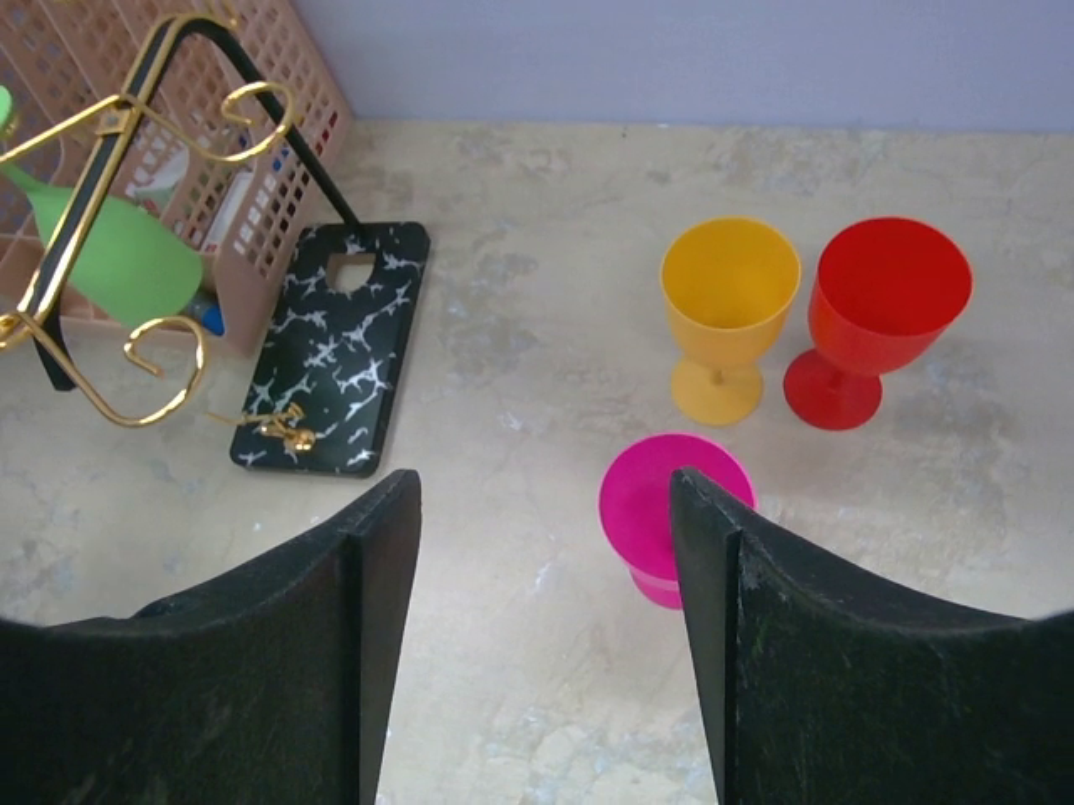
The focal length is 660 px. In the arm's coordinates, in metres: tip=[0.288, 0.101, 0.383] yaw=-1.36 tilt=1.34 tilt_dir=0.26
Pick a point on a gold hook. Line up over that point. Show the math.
Gold hook: at (27, 319)
Where the gripper would land: (645, 647)
Gap right in the picture ≈ -0.281 m
Gap up in the picture ≈ 0.133 m
Picture right, in the arm's axes = (cos(yaw), sin(yaw)) = (cos(-1.36), sin(-1.36)) = (0.209, -0.978)
Picture up, in the arm's axes = (-sin(yaw), cos(yaw)) = (0.978, 0.209)
Move = gap right * picture right + gap up * picture up = -0.281 * (0.209, -0.978) + 0.133 * (0.978, 0.209) = (0.071, 0.303) m
Target = tip + move = (0.288, 0.101) + (0.071, 0.303) = (0.359, 0.404) m
Length of the move = sqrt(0.071^2 + 0.303^2) = 0.311 m
Lined up before the move (within 0.02 m)? 0.311 >= 0.02, so no
